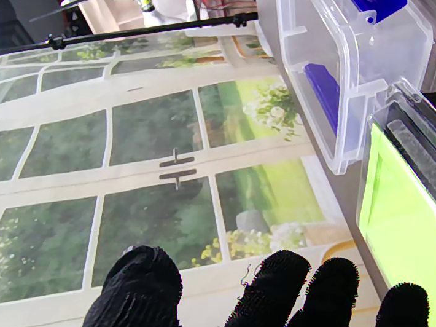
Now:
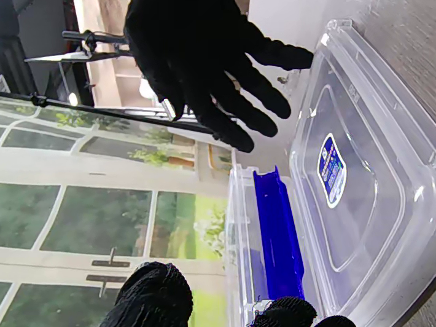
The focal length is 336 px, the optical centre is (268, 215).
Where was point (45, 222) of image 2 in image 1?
[105, 143]
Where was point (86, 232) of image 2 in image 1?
[145, 141]
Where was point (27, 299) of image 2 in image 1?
[115, 205]
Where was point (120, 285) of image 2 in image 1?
[192, 176]
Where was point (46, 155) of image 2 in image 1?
[83, 89]
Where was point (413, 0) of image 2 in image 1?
out of view
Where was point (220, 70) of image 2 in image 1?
out of view
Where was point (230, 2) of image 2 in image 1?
out of view
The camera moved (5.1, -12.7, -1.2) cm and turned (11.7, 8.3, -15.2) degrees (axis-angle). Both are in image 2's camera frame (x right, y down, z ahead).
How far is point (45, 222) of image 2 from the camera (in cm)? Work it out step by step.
In image 1: (105, 143)
Lens distortion: small
With the camera's turn undone = (105, 143) rotated by (-11.7, -8.3, 15.2) degrees = (65, 161)
Parallax in y = 161 - 222 = -61 px
Pixels from centre = 161 - 215 = -54 px
Depth = (focal length * move down - pixels from centre * move ahead) / parallax = (336 * (-12.7) - (-54) * (-1.2)) / (-61) = (-4267.2 - 64.8) / (-61) = -4332 / (-61) = 71.0 cm
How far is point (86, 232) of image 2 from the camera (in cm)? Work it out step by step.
In image 1: (145, 141)
Lens distortion: small
With the camera's turn undone = (145, 141) rotated by (-11.7, -8.3, 15.2) degrees = (108, 171)
Parallax in y = 171 - 232 = -61 px
Pixels from centre = 171 - 215 = -44 px
Depth = (focal length * move down - pixels from centre * move ahead) / parallax = (336 * (-12.7) - (-44) * (-1.2)) / (-61) = (-4267.2 - 52.8) / (-61) = -4320 / (-61) = 70.8 cm
